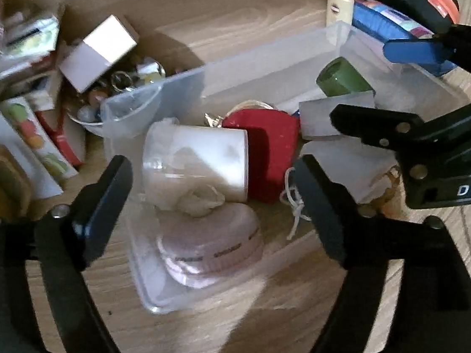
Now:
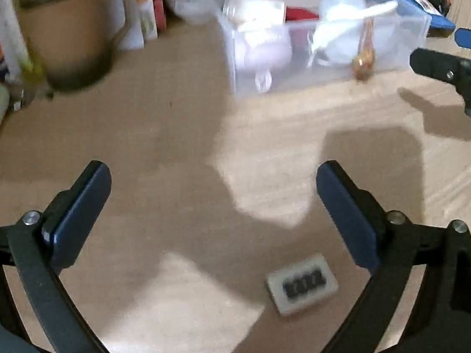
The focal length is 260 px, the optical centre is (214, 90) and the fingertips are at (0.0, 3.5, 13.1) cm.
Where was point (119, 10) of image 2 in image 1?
[10, 173]
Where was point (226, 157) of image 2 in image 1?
out of view
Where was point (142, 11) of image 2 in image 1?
[42, 154]
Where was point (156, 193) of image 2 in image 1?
out of view
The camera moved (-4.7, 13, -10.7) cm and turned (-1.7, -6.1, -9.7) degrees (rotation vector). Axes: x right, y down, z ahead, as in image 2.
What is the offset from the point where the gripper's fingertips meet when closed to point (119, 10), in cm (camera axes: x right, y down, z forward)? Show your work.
Match in image 1: (10, 173)
Lens distortion: too large to triangulate
Depth by eye: about 28.5 cm
Right of the camera: about -11.3 cm
Down from the camera: about -9.5 cm
Offset = (right, down, depth) - fingertips = (-11.3, -9.5, 28.5) - (0.0, 3.5, 13.1) = (-11.3, -13.0, 15.4) cm
Between the fingers? no
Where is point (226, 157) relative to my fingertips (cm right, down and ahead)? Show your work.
Match in image 1: out of view, so can't triangulate
Depth by eye: about 19.3 cm
Right of the camera: about 1.0 cm
Down from the camera: about 5.1 cm
Offset = (right, down, depth) - fingertips = (1.0, 5.1, 19.3) - (0.0, 3.5, 13.1) = (1.0, 1.6, 6.2) cm
Between the fingers? no
